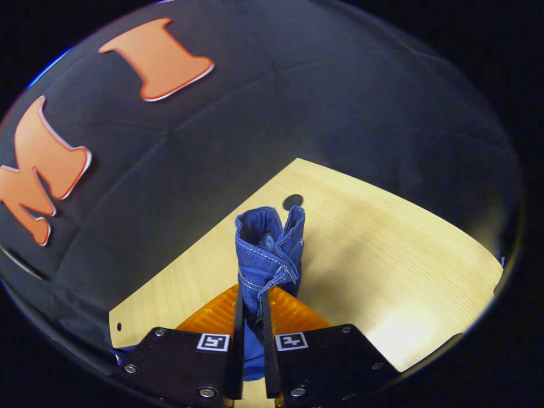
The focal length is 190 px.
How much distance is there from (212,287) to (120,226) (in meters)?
0.285

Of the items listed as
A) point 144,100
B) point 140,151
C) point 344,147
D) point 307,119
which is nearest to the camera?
point 144,100

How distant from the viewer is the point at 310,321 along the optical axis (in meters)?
0.078

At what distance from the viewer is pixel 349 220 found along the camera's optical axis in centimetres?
33.3

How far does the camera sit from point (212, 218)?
50.3 cm

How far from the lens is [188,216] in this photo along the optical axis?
1.457 ft

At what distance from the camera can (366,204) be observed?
0.337m

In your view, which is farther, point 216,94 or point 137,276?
point 137,276

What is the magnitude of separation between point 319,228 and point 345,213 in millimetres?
64

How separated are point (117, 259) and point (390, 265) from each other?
653 millimetres

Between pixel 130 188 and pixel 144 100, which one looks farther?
pixel 130 188

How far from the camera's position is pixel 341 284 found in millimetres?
249

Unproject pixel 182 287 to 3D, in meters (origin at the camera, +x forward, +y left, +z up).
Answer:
(0.399, 0.236, -0.258)

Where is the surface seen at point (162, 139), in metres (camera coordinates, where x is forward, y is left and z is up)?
(0.295, 0.215, 0.151)

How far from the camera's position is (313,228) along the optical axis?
0.363 metres

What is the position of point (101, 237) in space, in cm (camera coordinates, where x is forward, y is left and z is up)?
(29.5, 42.8, -9.6)

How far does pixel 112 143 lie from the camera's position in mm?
227

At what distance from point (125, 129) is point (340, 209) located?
0.473 meters

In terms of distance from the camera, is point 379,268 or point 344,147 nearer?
point 379,268

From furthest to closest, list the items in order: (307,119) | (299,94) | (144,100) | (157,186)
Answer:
(307,119), (299,94), (157,186), (144,100)

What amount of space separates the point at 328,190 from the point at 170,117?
1.293 feet

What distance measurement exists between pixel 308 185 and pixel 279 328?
42.1cm

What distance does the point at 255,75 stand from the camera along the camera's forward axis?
1.045ft
